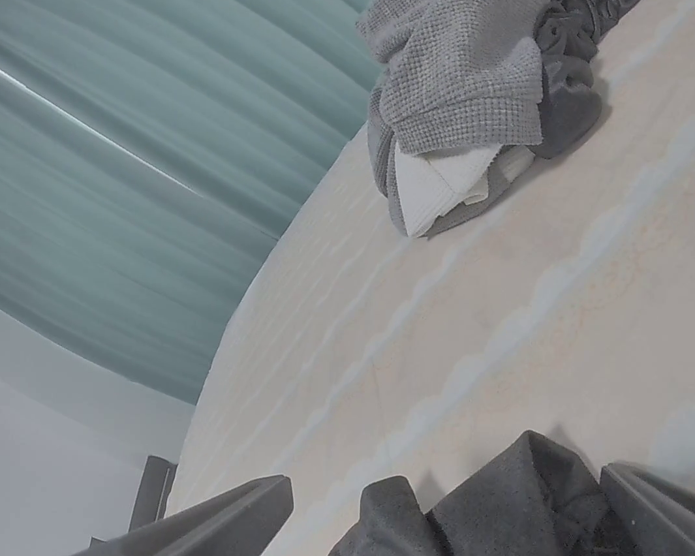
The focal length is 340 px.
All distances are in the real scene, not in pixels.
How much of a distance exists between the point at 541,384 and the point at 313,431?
19.3cm

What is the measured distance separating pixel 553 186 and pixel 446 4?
11.4cm

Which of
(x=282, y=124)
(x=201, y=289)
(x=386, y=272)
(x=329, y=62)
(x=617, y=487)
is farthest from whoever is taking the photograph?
(x=201, y=289)

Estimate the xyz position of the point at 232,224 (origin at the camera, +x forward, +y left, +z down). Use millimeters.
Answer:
(1559, 526, -243)

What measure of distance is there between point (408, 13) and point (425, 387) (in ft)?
0.791

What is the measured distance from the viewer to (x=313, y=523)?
0.623 ft

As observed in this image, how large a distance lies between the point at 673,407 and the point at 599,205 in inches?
3.59

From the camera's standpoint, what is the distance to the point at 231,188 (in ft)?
4.777

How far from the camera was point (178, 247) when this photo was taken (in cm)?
164.4

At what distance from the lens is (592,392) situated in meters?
0.084

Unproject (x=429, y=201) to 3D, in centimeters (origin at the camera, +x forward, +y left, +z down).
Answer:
(20.5, -4.9, -4.8)

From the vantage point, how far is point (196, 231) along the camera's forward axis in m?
1.589

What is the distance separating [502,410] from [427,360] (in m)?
0.060

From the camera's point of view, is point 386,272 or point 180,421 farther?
point 180,421

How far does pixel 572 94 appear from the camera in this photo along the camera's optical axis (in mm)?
133

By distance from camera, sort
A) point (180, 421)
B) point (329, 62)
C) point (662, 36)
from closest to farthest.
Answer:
point (662, 36), point (329, 62), point (180, 421)

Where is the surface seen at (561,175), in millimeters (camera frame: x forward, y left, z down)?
(147, -106, -56)

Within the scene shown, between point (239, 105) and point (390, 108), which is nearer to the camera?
point (390, 108)

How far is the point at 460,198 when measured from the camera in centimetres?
18.6

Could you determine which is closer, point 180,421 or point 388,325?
point 388,325

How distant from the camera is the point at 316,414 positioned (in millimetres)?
261

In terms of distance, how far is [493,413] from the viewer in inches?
4.58

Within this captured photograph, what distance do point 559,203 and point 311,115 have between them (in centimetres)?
127.5
